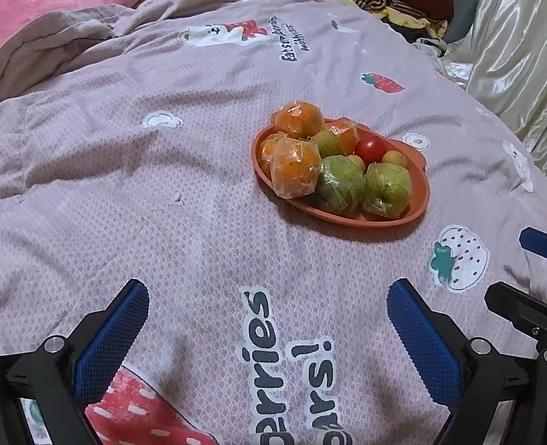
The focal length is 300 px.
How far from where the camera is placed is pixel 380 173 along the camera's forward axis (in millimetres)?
215

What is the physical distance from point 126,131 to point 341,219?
180 millimetres

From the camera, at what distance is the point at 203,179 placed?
8.62 inches

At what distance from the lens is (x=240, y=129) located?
25.9 cm

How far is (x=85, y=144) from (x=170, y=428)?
204 mm

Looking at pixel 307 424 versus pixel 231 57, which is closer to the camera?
pixel 307 424

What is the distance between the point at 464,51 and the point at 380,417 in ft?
5.728

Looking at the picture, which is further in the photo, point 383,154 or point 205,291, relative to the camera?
point 383,154

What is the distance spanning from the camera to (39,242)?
14.7 centimetres

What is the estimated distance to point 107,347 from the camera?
0.243ft

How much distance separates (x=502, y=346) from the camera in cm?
16.5

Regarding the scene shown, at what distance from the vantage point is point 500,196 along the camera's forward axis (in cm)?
28.9

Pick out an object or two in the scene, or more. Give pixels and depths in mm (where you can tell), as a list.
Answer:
- pink strawberry-print quilt (122, 184): 206 mm
- red tomato (370, 146): 259 mm
- orange plate (404, 219): 203 mm
- pink blanket (2, 30)

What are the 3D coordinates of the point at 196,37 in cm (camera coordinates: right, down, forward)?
(-11.6, -27.8, 37.6)

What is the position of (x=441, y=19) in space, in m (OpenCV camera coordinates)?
(1.034, -1.197, 1.265)

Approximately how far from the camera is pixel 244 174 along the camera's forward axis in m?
0.228

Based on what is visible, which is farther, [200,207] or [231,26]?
[231,26]

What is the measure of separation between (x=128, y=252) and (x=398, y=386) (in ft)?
0.612
